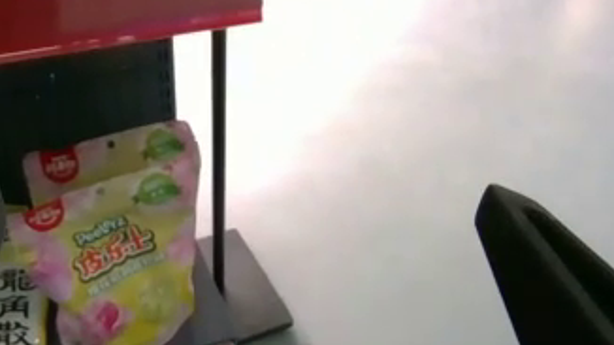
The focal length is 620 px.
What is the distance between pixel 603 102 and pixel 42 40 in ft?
7.277

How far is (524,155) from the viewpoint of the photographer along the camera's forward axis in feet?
6.617

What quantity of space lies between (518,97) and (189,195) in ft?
5.984

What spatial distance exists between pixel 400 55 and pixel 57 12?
201.2cm

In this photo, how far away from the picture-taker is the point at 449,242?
1685mm

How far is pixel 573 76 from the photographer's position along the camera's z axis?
2330mm

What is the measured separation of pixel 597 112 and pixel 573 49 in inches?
13.03

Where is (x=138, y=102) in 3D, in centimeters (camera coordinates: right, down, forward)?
(-21.4, -8.9, 78.0)

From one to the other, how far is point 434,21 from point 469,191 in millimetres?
881

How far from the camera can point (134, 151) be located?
590 mm

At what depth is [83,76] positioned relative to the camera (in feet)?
2.376

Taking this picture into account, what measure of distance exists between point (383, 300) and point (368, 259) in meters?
0.145

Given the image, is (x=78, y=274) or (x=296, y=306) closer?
(x=78, y=274)

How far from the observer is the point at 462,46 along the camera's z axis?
235.8 cm

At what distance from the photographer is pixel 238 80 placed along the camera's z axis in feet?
6.740

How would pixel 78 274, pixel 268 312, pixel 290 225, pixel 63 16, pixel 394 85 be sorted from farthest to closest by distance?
pixel 394 85 > pixel 290 225 > pixel 268 312 > pixel 78 274 > pixel 63 16

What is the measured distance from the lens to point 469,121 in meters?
2.077

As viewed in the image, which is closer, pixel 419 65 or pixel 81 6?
pixel 81 6

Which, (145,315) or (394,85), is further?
(394,85)

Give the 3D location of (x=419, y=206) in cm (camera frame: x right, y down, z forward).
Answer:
(30.0, 10.0, 178.6)

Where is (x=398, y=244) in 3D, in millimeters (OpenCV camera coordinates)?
(229, 189, 1651)

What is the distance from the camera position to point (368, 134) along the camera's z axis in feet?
6.412

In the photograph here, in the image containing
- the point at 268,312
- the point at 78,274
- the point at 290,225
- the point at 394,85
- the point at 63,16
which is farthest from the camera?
the point at 394,85
